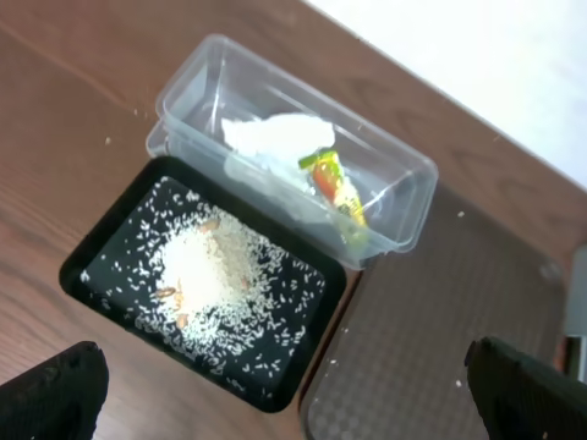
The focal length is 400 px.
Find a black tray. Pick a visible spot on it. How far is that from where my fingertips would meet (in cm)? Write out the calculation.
Where the fingertips would meet: pixel (279, 361), depth ≈ 9.5 cm
Black tray: pixel (269, 390), depth ≈ 44.0 cm
Forward = object depth − fingertip depth = 44.0 − 9.5 = 34.5 cm
Right of the fingertips ≈ -1.5 cm
Down from the fingertips ≈ 15.4 cm
Straight-line distance = √(forward² + right² + down²) = √(34.5² + (-1.5)² + 15.4²) = 37.8 cm
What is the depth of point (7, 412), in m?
0.063
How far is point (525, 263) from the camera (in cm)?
60.6
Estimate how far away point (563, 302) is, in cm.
60.0
